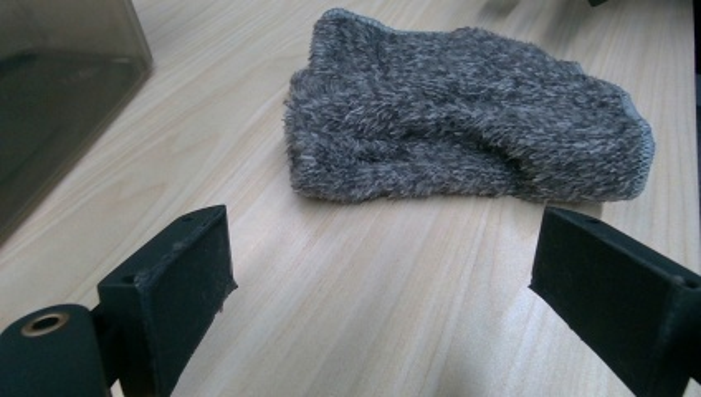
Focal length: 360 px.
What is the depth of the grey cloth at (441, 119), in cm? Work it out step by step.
Real span ≈ 15.6 cm
Endpoints: (289, 97), (654, 150)
Apparent span = √((654 - 289)² + (150 - 97)²) = 369 px
Distance = focal length × real span / apparent span = 360 × 15.6 / 369 = 15.2 cm
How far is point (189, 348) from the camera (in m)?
0.07
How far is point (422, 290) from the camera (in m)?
0.15
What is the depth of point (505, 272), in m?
0.15
